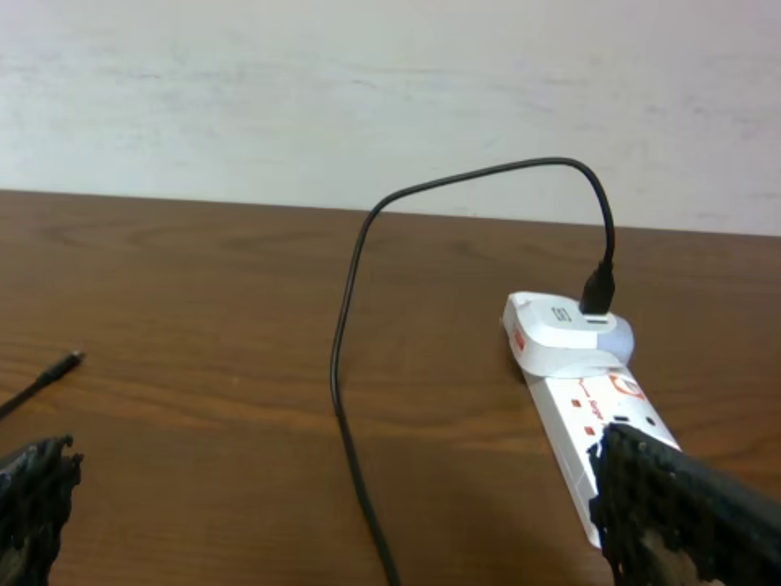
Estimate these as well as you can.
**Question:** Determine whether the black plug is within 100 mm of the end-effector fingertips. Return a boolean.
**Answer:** False

